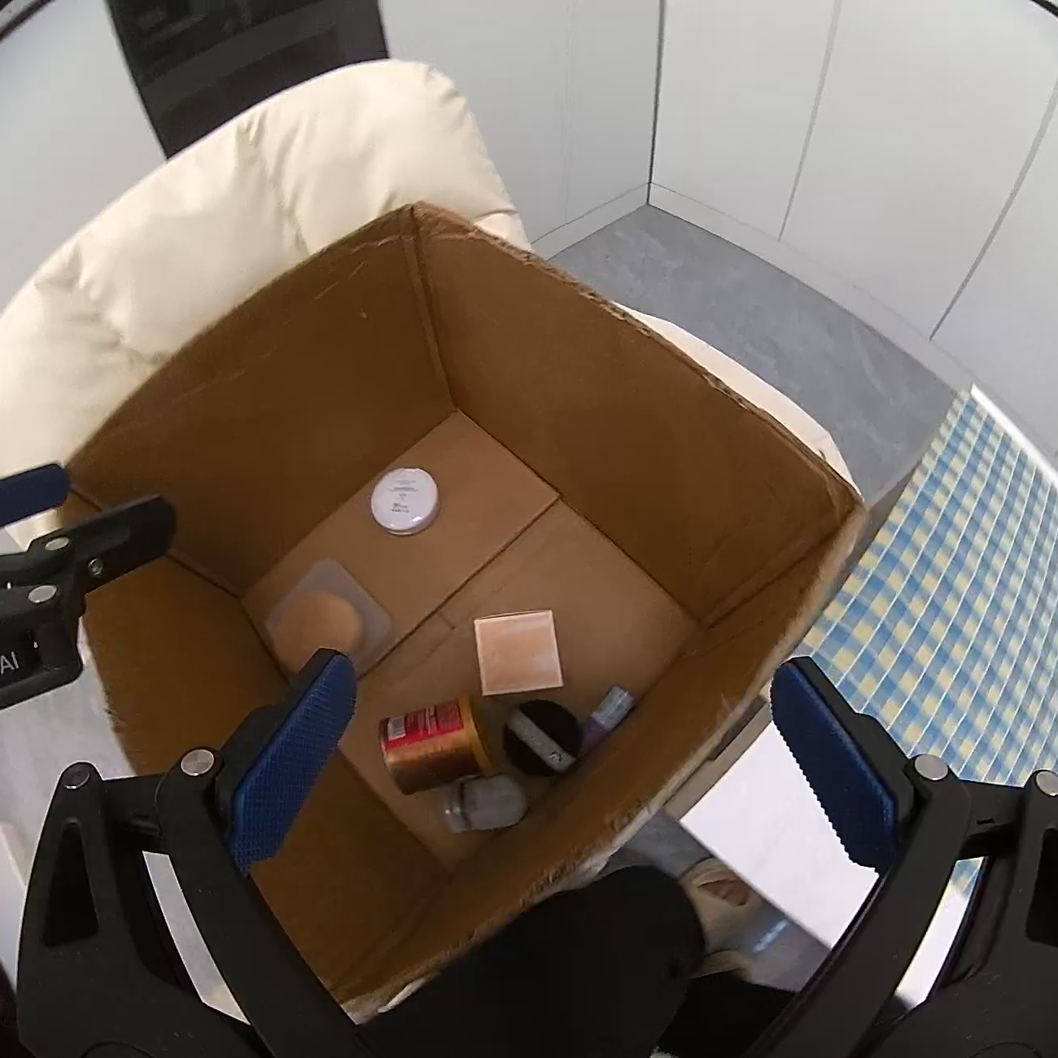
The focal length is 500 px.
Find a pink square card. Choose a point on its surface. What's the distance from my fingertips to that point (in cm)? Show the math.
Where the fingertips would meet: at (565, 654), depth ≈ 12.9 cm
Pink square card: at (518, 651), depth ≈ 30.8 cm
Forward = object depth - fingertip depth = 30.8 - 12.9 = 17.9 cm
Right of the fingertips ≈ -2.8 cm
Down from the fingertips ≈ 4.9 cm
Straight-line distance = √(forward² + right² + down²) = √(17.9² + (-2.8)² + 4.9²) = 18.8 cm
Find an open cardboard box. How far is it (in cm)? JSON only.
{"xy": [599, 391], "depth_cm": 25.7}
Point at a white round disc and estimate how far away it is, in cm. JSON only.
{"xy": [406, 501], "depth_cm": 38.5}
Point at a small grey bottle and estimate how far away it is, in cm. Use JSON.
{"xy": [487, 801], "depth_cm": 29.5}
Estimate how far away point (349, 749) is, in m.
0.318
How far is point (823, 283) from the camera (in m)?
1.084
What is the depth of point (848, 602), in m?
0.325
